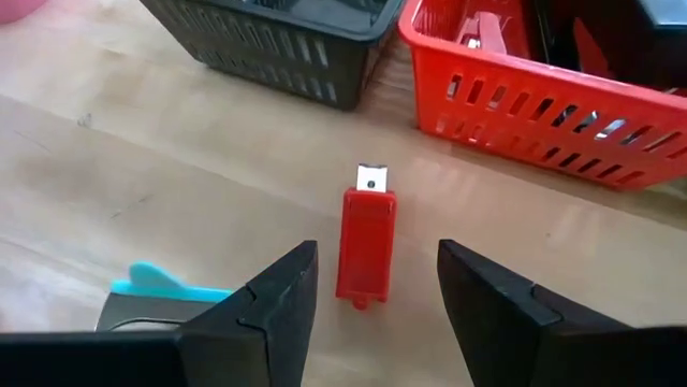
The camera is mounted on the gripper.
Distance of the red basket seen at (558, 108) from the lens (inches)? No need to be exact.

4 inches

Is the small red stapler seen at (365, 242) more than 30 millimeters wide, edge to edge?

no

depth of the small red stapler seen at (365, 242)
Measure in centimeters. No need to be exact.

11 centimeters

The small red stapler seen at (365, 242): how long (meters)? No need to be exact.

0.05 meters

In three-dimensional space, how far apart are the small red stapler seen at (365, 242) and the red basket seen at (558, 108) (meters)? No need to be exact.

0.07 meters

